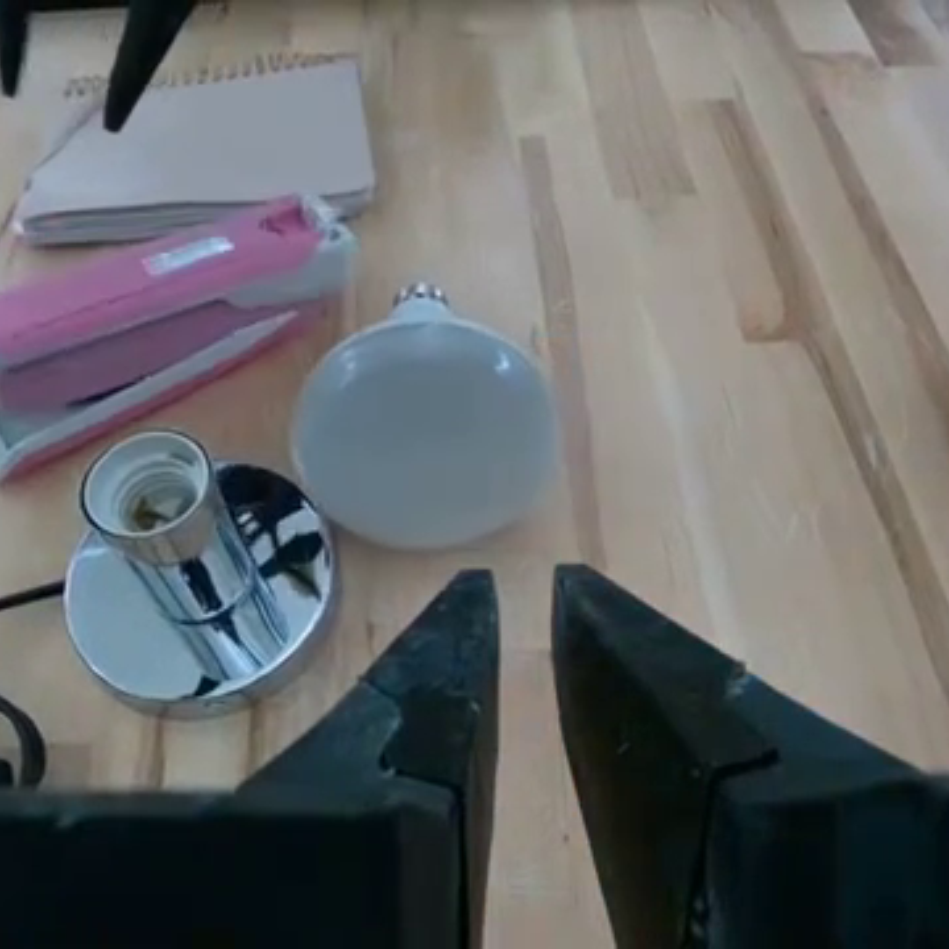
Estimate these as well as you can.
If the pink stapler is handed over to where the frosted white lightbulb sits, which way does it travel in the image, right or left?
Right.
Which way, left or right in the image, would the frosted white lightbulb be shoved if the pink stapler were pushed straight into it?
Right.
